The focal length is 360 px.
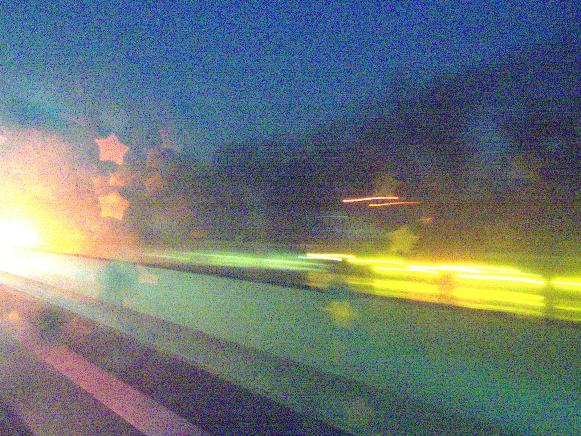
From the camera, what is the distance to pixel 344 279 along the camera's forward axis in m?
16.6

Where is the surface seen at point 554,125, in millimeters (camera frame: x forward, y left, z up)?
(40715, -28961, 9811)

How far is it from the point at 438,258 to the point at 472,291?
1.61 metres

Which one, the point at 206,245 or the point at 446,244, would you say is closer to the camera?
the point at 446,244

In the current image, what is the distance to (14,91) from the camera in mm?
1094

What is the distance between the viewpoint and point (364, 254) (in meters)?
16.4

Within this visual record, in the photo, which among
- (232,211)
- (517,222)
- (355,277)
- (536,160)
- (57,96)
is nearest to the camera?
(57,96)

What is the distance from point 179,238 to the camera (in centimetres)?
5641

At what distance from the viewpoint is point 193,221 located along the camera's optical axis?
60.1 m

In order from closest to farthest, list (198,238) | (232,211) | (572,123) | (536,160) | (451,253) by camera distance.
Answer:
(451,253), (572,123), (536,160), (198,238), (232,211)

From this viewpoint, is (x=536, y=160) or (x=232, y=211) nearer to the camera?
(x=536, y=160)

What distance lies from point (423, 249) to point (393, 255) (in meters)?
1.30

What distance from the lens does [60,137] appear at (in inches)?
63.2

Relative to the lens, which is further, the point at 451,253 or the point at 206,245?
the point at 206,245

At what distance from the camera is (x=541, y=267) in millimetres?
12350

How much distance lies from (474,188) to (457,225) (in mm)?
1430

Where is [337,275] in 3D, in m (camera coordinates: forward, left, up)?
(16.66, -2.14, -2.56)

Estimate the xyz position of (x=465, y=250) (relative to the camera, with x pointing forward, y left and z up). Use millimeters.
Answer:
(13618, -6469, -1161)

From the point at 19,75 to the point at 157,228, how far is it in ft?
217

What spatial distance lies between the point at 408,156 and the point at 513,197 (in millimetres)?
4027

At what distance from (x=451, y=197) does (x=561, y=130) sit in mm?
35798

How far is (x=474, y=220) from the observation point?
13541mm

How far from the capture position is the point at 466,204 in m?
13.7
